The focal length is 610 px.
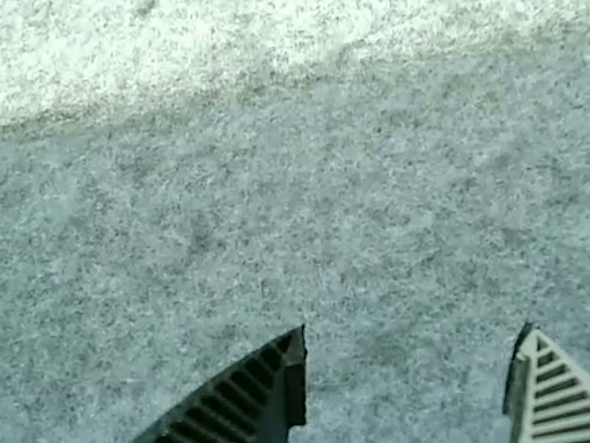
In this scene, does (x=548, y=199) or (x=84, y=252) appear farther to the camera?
(x=84, y=252)

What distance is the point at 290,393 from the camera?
0.115 metres

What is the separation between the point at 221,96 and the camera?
196mm

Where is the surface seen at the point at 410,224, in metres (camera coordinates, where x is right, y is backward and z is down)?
(0.031, -0.163, 0.001)

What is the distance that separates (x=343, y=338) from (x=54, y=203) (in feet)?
0.342

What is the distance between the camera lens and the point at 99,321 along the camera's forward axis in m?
0.181

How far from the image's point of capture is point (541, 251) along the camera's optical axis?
0.150 metres

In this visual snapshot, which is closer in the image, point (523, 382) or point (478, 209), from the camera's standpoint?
point (523, 382)

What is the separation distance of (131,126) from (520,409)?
149 millimetres

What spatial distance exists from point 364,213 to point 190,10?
9.6 centimetres

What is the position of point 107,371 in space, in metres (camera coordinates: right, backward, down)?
(-0.053, -0.175, 0.043)

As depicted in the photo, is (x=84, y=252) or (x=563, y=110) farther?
(x=84, y=252)

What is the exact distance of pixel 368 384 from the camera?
0.152 m

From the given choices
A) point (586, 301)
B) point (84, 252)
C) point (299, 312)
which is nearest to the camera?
point (586, 301)

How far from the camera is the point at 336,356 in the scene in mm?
157

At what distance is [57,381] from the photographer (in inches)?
7.05

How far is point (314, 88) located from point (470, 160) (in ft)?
0.172

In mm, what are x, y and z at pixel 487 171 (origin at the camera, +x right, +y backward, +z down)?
(51, -161, -13)

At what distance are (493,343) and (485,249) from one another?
24 millimetres

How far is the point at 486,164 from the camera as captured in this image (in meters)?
0.162

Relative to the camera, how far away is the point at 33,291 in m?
0.192

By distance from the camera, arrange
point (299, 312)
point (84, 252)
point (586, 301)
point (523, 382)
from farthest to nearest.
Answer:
point (84, 252) > point (299, 312) > point (586, 301) > point (523, 382)

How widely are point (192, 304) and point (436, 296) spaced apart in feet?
0.224
